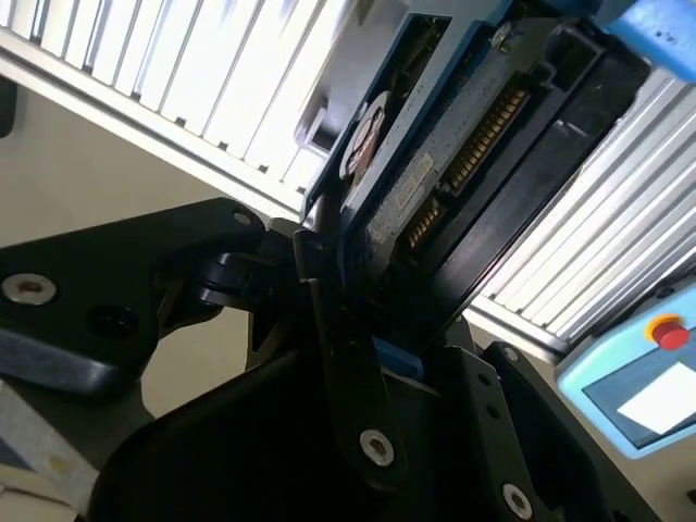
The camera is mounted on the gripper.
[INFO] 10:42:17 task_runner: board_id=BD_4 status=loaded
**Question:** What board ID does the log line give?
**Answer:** BD_4

**Question:** In the actual world, the spot at pixel (x=665, y=126) is how far from the disk at (x=435, y=163)? Reply in plain English.
**Answer:** Around 37.4 centimeters, point to point.

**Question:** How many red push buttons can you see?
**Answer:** There is one red push button.

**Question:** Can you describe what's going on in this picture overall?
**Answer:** A black mechanical gripper reaches toward a blue and black device that has rows of gold-coloured contacts. Behind it are bright, ribbed metallic surfaces and a beige background. At the right is a light blue panel with a dark screen showing a white glare.

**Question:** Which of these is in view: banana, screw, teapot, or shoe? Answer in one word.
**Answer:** Screw

